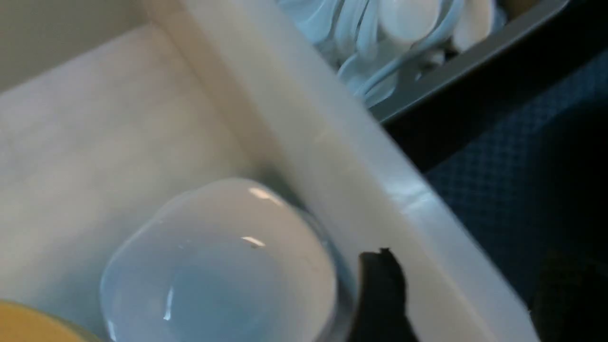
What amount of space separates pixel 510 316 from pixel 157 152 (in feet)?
0.981

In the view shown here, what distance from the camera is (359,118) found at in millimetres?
206

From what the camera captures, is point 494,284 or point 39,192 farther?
point 39,192

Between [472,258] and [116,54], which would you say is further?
[116,54]

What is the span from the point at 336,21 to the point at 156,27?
0.221 metres

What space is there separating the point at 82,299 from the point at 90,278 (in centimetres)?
1.5

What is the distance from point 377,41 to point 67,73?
0.302 m

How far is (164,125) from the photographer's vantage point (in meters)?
0.379

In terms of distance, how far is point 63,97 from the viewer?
0.402 metres

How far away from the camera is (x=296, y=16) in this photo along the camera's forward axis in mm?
285

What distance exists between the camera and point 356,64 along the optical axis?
28.0 cm

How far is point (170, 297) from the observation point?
0.917 ft

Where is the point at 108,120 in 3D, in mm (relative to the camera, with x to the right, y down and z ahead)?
(-177, -50, 387)

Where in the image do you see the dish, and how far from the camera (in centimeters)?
(218, 265), 28.9 centimeters

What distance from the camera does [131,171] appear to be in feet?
1.186

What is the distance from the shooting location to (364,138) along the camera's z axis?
20.0 cm

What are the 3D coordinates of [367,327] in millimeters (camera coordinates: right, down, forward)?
(12, 29, 82)

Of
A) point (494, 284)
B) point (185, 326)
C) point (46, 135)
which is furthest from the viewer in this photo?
point (46, 135)
